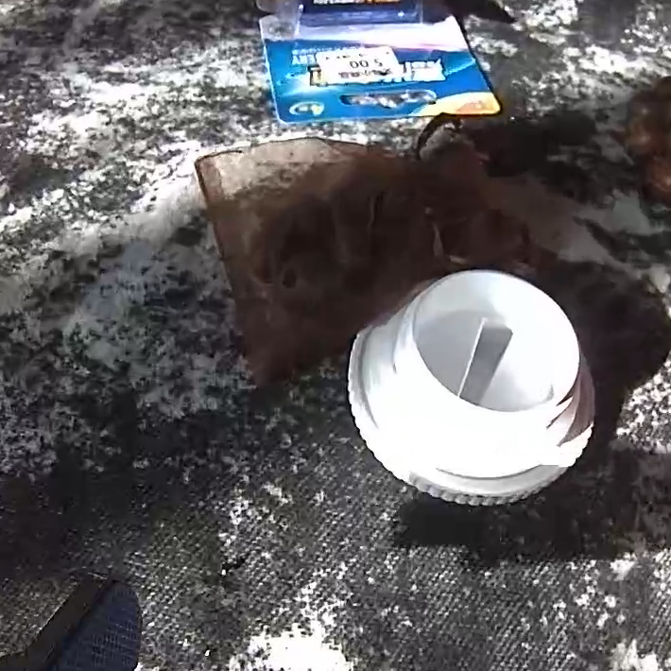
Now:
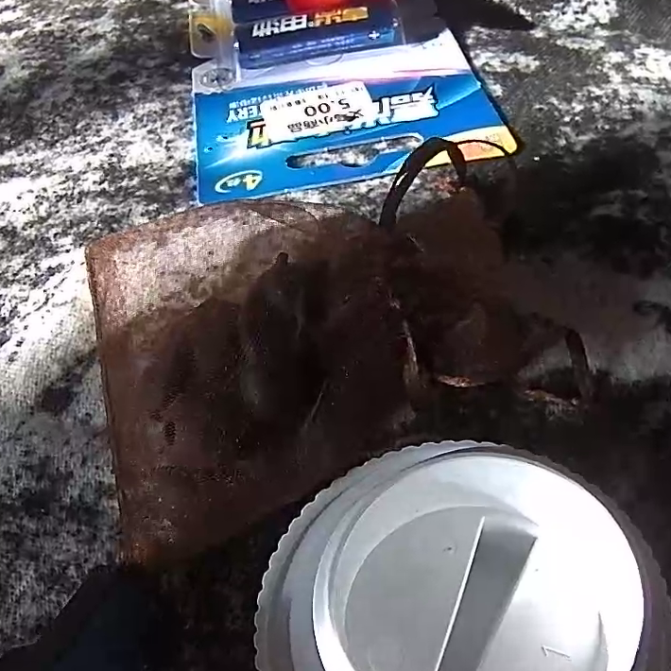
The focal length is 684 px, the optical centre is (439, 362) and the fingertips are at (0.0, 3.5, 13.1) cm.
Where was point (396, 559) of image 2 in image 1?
[441, 327]
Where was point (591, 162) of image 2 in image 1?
[549, 124]
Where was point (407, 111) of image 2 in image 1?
[423, 73]
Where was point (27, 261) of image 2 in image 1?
[149, 144]
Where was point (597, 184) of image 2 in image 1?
[553, 140]
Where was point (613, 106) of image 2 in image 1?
[567, 88]
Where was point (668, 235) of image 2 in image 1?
[597, 178]
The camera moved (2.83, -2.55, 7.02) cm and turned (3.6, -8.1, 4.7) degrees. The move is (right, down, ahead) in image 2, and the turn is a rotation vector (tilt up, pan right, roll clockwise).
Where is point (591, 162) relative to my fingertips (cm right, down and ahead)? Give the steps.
Match in image 1: (549, 124)
Lens distortion: significant, but it mostly cancels in the depth
With the camera's turn undone = (549, 124) rotated by (-3.6, 8.1, -4.7) degrees = (629, 152)
Shift in x = 629 - 591 = 38 px
Pixels from centre = 629 - 439 = 190 px
Depth = (focal length * move right - pixels from centre * move ahead) / shift = (684 * 2.83 - 190 * 7.02) / 38 = (1935.72 - 1333.8) / 38 = 601.92 / 38 = 15.8 cm
Right of the camera ~ 3.6 cm
Down from the camera ~ -4.8 cm
Offset = (right, down, depth) - fingertips = (3.6, -4.8, 15.8) - (0.0, 3.5, 13.1) = (3.6, -8.3, 2.7) cm
Would closing now pinch that exact spot? no
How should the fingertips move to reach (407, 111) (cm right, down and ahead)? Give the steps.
Match in image 1: (423, 73)
Lens distortion: significant, but it mostly cancels in the depth
With the camera's turn undone = (423, 73) rotated by (-3.6, 8.1, -4.7) degrees = (498, 120)
Shift in x = 498 - 407 = 91 px
Pixels from centre = 498 - 439 = 59 px
Depth = (focal length * move right - pixels from centre * move ahead) / shift = (684 * 2.83 - 59 * 7.02) / 91 = (1935.72 - 414.18) / 91 = 1521.54 / 91 = 16.7 cm
Right of the camera ~ -0.8 cm
Down from the camera ~ -6.5 cm
Offset = (right, down, depth) - fingertips = (-0.8, -6.5, 16.7) - (0.0, 3.5, 13.1) = (-0.8, -10.0, 3.6) cm
Would closing now pinch that exact spot? no
